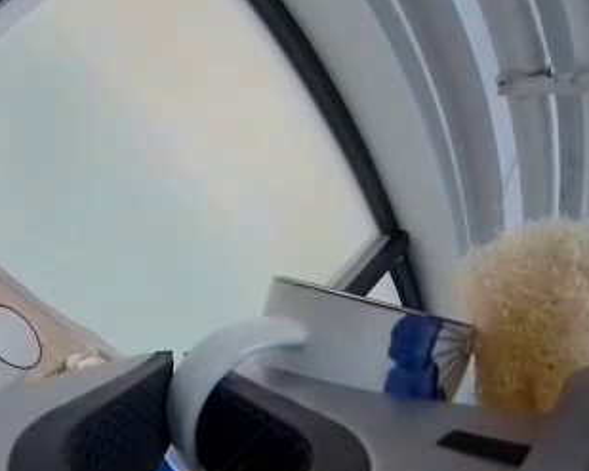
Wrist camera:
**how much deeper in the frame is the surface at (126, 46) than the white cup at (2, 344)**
0.473 m.

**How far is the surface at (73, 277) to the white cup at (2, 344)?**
0.661 m.

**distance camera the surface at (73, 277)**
0.687 m.

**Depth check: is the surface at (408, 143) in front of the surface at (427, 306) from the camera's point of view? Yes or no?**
Yes.

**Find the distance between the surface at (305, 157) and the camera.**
1.091 m.

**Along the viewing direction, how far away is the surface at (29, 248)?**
0.589 m.

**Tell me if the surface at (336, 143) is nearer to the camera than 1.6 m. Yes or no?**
Yes.

